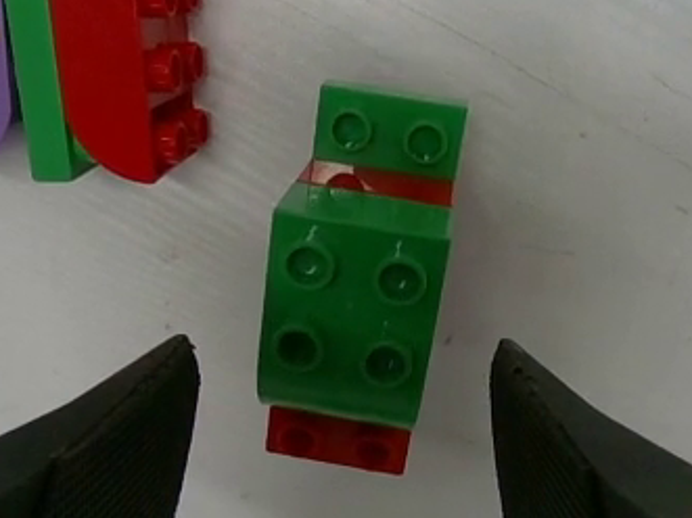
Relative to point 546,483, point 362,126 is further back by 0.08 m.
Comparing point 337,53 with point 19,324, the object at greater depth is point 19,324.
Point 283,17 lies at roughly 0.20 m from the camera.
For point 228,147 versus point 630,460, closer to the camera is point 630,460.
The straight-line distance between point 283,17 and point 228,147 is 0.04 m.
